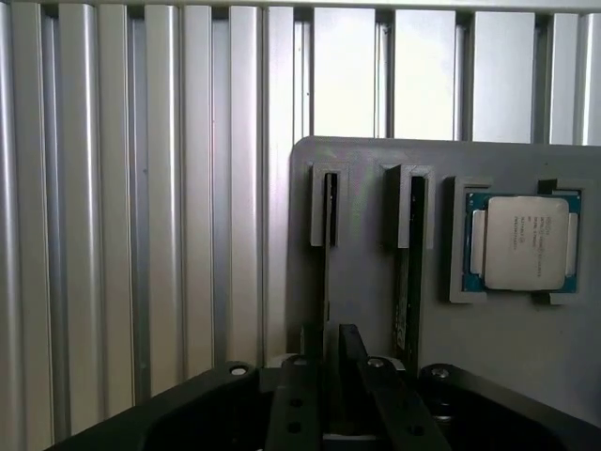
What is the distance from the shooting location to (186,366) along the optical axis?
0.606ft

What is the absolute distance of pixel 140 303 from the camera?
184 mm

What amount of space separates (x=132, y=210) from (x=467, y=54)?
0.184 m

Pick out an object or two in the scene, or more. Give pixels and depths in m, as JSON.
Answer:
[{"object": "ram", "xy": [329, 211], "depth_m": 0.152}, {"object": "flat grey plastic holder block", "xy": [366, 283], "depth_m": 0.177}, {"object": "square silver-capped processor chip", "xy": [525, 242], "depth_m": 0.164}, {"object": "ribbed aluminium worktop", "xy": [142, 208], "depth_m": 0.183}]

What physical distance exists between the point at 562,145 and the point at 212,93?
0.173 metres

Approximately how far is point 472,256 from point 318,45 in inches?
4.88

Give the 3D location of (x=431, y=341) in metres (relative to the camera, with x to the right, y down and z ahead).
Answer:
(0.064, 0.054, 0.179)

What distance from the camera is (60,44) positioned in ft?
0.581

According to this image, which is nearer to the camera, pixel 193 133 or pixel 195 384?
pixel 195 384

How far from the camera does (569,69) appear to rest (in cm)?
18.4

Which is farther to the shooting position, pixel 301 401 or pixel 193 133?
pixel 193 133

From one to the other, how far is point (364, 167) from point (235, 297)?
89 mm

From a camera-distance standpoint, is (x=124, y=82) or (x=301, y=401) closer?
(x=301, y=401)

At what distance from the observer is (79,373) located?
182mm

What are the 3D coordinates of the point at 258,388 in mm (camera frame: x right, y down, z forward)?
(-11, 43, 101)

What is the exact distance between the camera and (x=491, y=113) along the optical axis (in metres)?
0.183

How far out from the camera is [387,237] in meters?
0.176

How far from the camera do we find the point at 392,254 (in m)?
0.177
